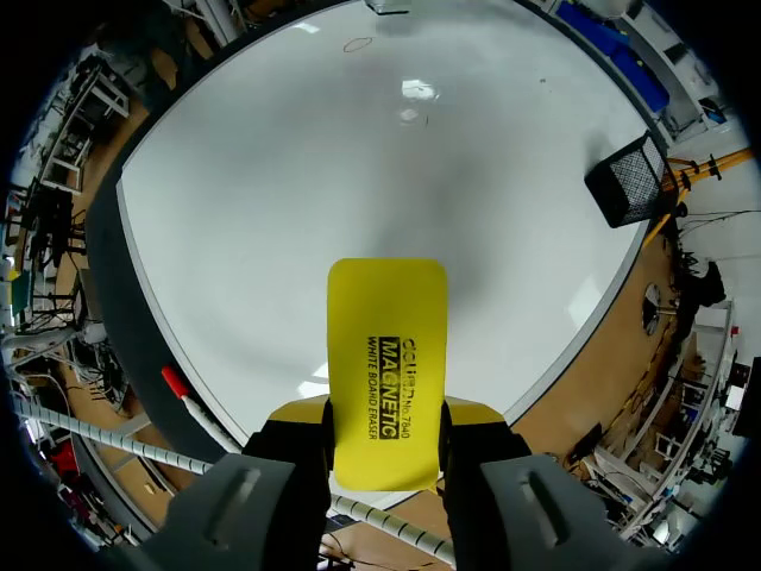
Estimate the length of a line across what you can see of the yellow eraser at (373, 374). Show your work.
Actual size ~ 4.3 cm
Edges: (329, 374), (444, 374)
Apparent size = 444 - 329 = 115 px
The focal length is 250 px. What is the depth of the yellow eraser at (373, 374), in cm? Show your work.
Depth = focal length * actual size / apparent size = 250 * 4.3 / 115 = 9.3 cm
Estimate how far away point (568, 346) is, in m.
0.200
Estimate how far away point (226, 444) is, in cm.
18.3
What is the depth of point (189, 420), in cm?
19.1
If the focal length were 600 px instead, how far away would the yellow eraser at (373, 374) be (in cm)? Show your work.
Depth = focal length * actual size / apparent size = 600 * 4.3 / 115 = 22.4 cm
